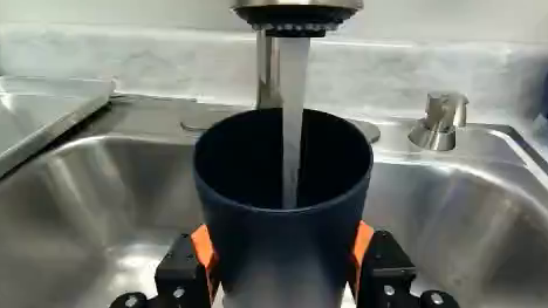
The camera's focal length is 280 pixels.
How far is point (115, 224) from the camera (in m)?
0.402
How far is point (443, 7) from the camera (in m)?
0.355
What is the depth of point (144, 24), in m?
0.417
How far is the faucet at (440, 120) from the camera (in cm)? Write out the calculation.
Physical span: about 6.7 cm
Endpoints: (428, 149), (453, 92)
Span in the image = sqrt((453 - 428)^2 + (149 - 92)^2) = 62 px
Depth = focal length * physical span / span in the image = 280 * 6.7 / 62 = 30.3 cm
